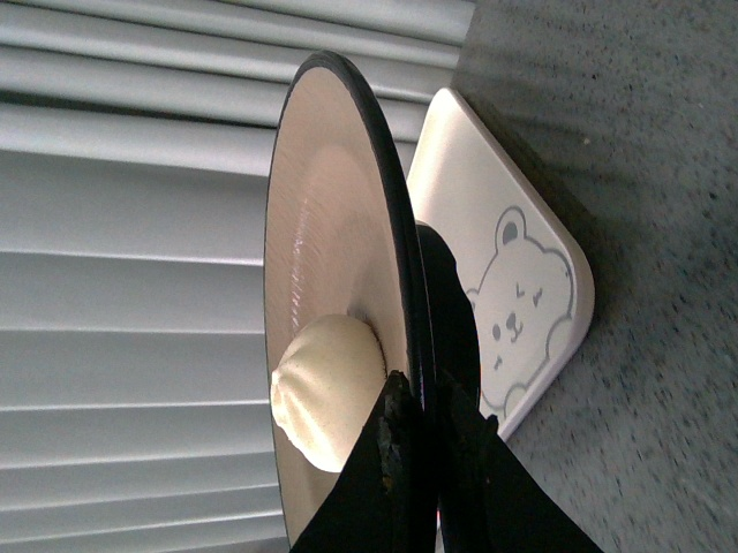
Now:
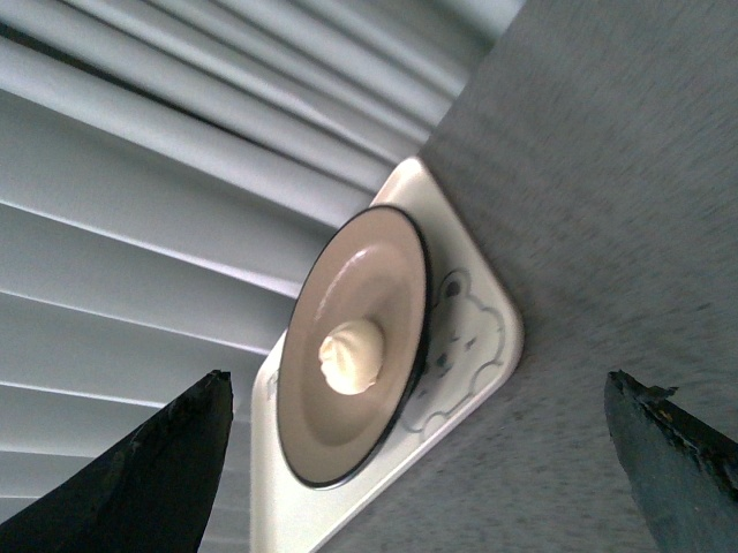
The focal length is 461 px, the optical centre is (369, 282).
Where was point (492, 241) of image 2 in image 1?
[543, 161]
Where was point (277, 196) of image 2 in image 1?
hidden
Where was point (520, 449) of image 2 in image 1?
[616, 427]
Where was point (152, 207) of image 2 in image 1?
[203, 221]
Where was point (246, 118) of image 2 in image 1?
[253, 104]
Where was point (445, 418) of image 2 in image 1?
[524, 390]
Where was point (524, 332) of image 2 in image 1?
[593, 276]
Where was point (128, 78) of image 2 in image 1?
[131, 103]
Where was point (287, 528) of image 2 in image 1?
hidden
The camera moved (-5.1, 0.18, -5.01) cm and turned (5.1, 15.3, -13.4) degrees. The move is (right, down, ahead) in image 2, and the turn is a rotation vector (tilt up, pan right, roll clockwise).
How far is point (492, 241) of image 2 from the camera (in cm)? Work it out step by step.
Same point in image 1: (543, 161)
Lens distortion: small
Corrected for the turn = (543, 161) rotated by (-5.1, -15.3, 13.4) degrees = (428, 236)
Parallax in x = 428 − 492 = -64 px
Pixels from centre = 428 − 369 = 59 px
Depth = (focal length × move right − pixels from centre × move ahead) / parallax = (461 × (-5.1) − 59 × (-5.01)) / (-64) = (-2351.1 − (-295.59)) / (-64) = -2055.51 / (-64) = 32.1 cm
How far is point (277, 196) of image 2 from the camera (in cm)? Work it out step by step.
Same point in image 1: hidden, so can't triangulate
Depth ≈ 47.1 cm
